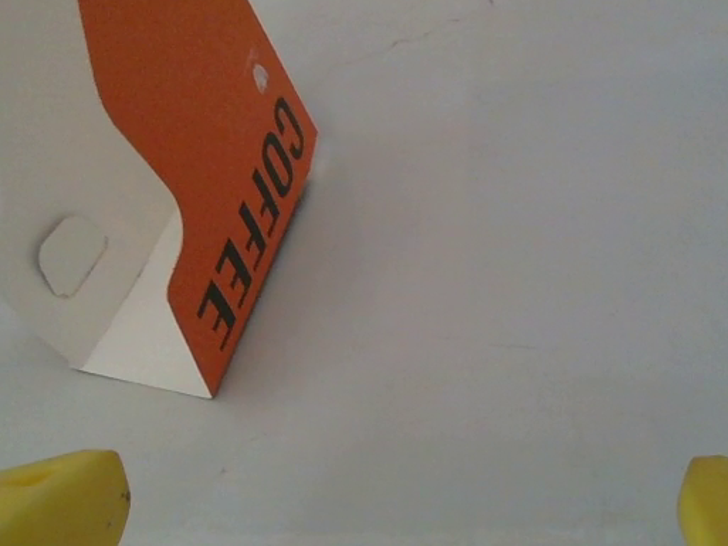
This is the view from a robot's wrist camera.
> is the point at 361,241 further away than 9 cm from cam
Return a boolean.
true
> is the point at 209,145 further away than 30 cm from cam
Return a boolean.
false
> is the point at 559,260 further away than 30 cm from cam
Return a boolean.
false
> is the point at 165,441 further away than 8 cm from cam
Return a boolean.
true
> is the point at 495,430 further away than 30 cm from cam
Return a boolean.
false
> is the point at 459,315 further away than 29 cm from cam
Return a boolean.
false
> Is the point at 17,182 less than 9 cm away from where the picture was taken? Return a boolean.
false
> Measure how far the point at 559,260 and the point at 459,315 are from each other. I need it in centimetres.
4.3
